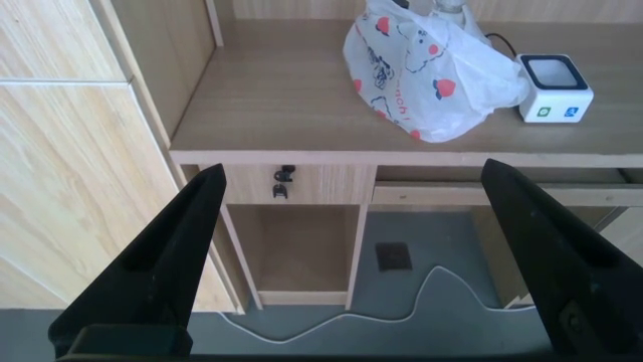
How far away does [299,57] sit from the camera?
61.3 centimetres

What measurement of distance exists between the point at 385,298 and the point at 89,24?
91.1 centimetres

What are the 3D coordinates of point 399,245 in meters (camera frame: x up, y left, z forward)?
(-0.184, -0.258, 1.067)

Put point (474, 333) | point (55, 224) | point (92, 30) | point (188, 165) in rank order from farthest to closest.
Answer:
point (474, 333), point (55, 224), point (188, 165), point (92, 30)

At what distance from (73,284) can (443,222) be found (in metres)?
1.059

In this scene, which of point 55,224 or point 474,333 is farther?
point 474,333

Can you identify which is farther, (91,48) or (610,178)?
(610,178)

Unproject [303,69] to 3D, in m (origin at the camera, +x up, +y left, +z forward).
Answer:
(0.215, 0.029, 0.587)

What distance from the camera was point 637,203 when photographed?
56.9 centimetres

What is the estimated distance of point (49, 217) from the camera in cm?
56.4

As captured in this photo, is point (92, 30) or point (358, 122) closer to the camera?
point (92, 30)

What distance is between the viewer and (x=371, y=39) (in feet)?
1.487

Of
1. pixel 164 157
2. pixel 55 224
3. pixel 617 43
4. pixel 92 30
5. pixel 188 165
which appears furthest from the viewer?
pixel 617 43

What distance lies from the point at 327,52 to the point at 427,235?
28.04 inches

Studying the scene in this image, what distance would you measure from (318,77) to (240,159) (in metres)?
0.217

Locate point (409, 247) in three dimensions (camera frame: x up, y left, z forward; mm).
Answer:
(-190, -290, 1063)

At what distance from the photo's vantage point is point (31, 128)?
0.426m

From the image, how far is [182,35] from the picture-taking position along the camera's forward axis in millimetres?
495

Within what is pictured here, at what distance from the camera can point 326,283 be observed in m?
0.882

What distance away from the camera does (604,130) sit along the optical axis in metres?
0.501

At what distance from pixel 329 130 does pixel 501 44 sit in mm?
446

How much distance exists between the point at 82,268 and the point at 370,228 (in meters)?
0.790

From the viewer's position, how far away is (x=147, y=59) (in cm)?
40.4
